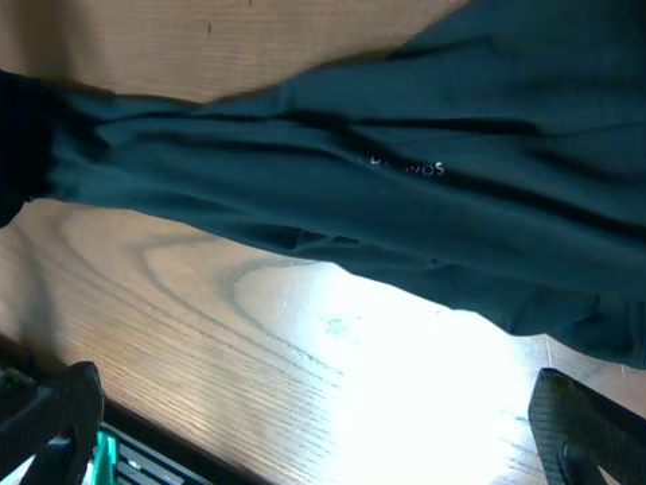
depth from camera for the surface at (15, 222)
17.6 inches
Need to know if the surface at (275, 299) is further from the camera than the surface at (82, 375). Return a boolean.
true
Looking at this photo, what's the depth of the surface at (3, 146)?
12.9 inches
